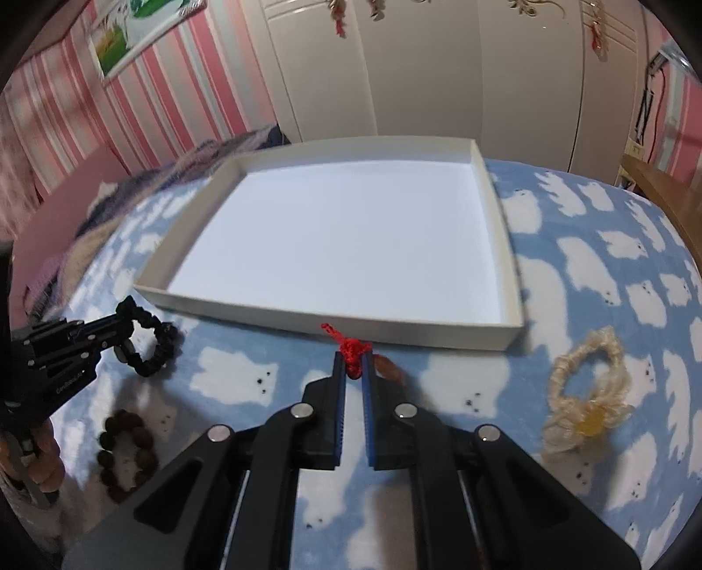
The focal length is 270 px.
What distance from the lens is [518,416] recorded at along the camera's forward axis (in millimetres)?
125

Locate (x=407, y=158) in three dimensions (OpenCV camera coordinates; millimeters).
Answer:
(67, -155, 294)

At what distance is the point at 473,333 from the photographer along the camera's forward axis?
5.41 inches

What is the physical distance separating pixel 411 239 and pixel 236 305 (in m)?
0.147

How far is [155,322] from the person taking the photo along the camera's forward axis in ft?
0.623

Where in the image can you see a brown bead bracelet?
[125,451]

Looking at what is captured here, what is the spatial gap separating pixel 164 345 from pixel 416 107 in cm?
99.5

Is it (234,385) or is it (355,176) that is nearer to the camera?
(234,385)

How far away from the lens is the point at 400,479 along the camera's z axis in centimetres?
12.0

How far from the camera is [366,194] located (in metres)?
0.268

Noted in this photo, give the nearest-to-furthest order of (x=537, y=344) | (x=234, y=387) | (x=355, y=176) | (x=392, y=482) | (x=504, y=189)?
(x=392, y=482) → (x=537, y=344) → (x=234, y=387) → (x=504, y=189) → (x=355, y=176)

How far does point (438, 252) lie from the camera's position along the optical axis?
20.7 cm

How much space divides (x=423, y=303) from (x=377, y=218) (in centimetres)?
10.0

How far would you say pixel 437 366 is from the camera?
0.157 m

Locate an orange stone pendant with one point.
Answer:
[387, 366]

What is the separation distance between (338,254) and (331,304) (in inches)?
1.94

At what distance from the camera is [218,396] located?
16.6cm

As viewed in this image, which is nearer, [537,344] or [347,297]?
[537,344]

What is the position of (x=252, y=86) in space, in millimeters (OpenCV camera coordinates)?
(-614, -1257, 1251)

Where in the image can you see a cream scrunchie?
[583, 394]
